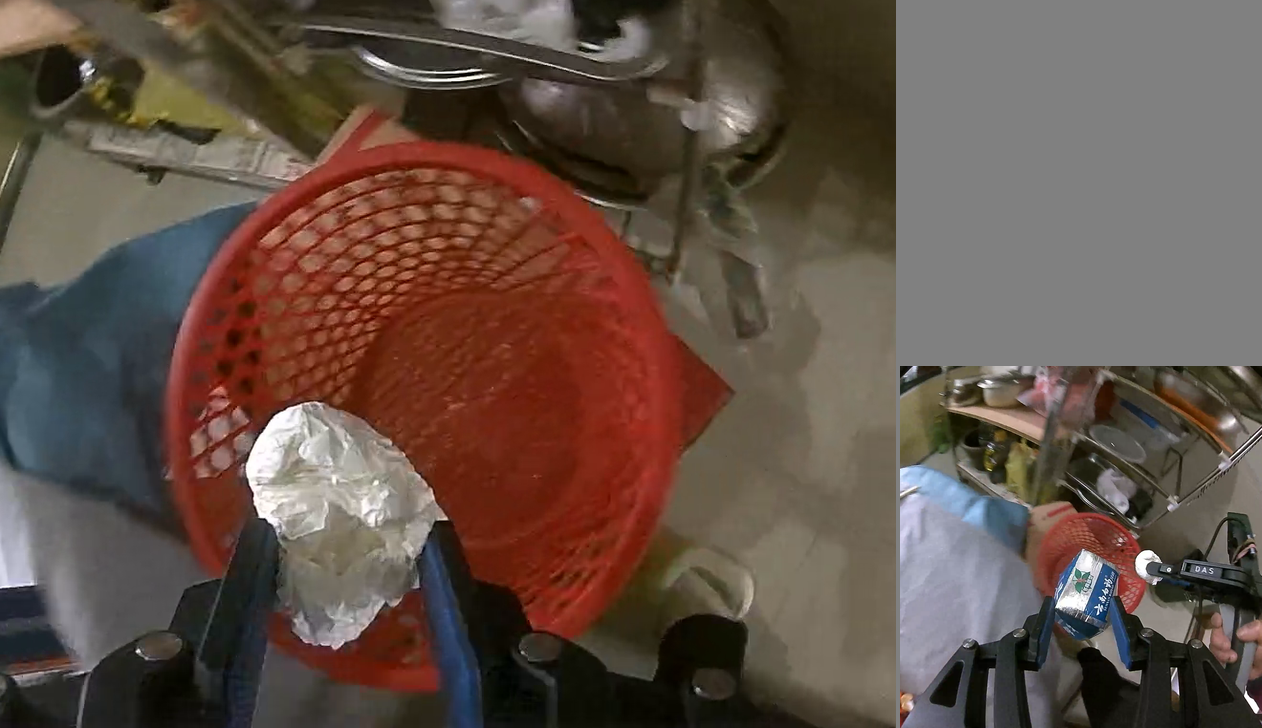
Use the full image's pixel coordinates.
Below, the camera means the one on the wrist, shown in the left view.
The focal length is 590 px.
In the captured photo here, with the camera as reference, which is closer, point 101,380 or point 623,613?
point 101,380

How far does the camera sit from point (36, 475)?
0.248m

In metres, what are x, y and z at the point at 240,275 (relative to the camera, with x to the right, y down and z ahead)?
(-0.109, -0.048, 0.297)

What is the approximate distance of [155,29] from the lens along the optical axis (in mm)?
345

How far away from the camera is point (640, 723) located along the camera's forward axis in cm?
7.2

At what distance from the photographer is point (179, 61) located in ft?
1.238

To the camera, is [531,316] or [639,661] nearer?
[531,316]

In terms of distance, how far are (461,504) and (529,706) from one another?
28.0cm

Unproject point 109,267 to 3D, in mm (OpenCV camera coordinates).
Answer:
(-278, -84, 426)

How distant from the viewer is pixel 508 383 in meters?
0.357

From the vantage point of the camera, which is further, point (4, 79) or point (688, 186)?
point (4, 79)

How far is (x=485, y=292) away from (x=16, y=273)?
146.5 cm

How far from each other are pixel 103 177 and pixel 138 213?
0.652ft

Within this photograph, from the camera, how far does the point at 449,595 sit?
96mm

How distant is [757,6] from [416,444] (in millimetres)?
569

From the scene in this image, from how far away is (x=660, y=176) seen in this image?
1.689 feet

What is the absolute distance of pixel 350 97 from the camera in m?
0.505
